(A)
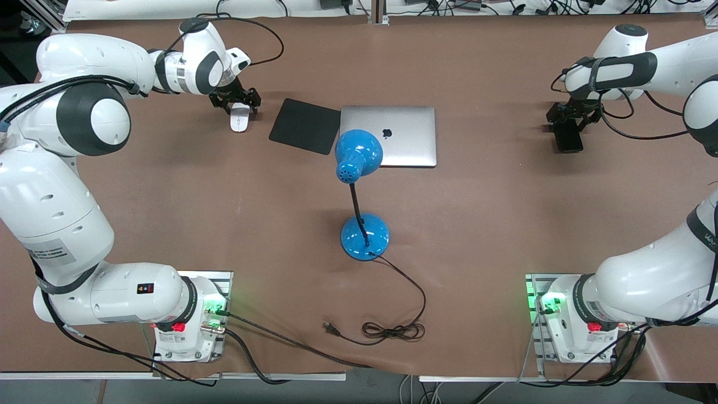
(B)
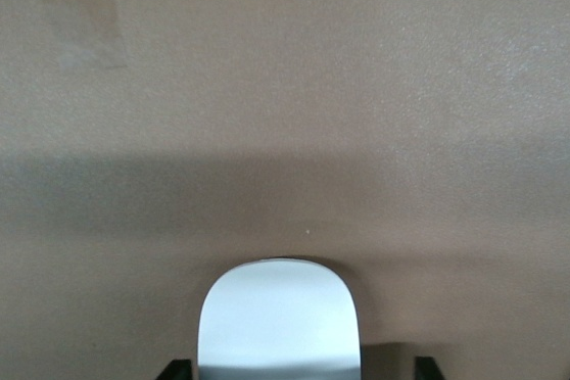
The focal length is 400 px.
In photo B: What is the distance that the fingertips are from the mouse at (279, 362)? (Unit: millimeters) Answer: I'd put it at 28 millimeters.
